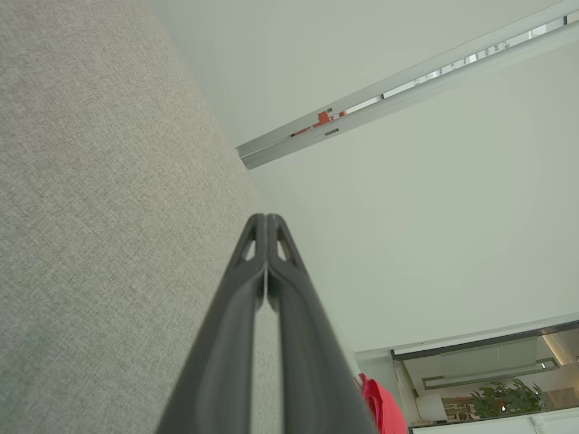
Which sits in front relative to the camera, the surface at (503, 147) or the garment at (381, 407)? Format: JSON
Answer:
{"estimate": "garment at (381, 407)"}
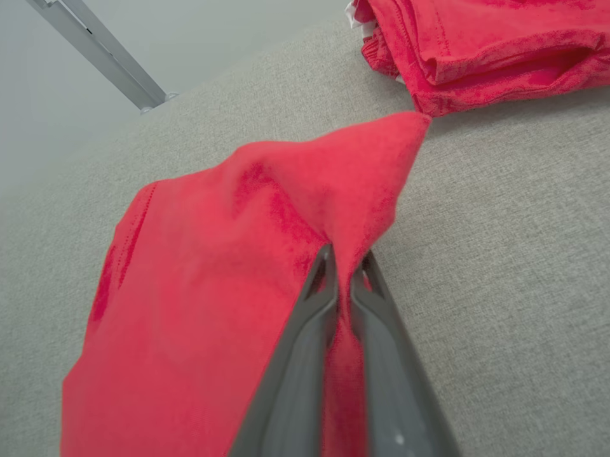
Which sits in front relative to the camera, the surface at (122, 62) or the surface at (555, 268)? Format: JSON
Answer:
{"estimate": "surface at (555, 268)"}
